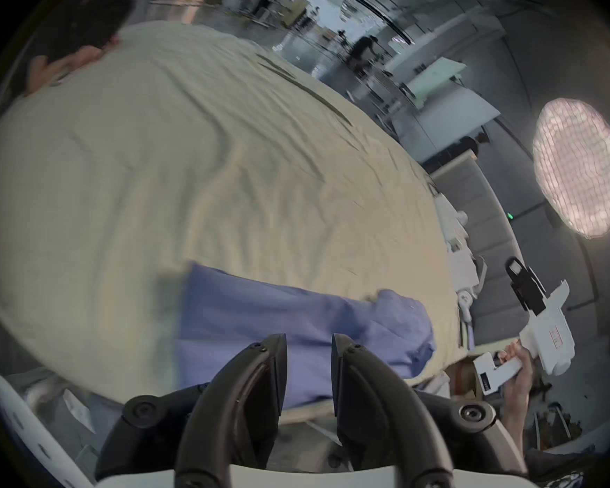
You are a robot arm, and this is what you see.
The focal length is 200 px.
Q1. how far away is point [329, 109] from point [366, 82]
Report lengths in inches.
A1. Approximately 121.2 inches

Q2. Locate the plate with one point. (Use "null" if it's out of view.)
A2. null

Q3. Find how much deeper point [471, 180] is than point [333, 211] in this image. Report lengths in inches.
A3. Approximately 21.4 inches

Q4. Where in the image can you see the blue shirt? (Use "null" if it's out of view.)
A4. [298, 330]

